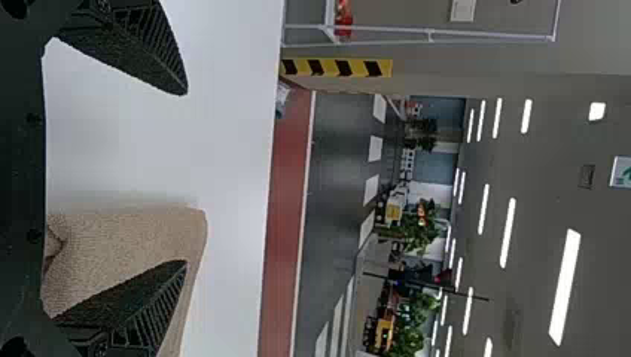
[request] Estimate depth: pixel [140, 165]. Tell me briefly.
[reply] Roughly 0.30 meters from the viewpoint.
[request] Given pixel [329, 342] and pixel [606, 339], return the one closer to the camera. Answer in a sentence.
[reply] Pixel [606, 339] is closer to the camera.
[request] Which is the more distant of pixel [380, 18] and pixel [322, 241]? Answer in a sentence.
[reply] Pixel [322, 241] is farther.
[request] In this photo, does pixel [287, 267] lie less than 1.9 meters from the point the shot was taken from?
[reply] nope
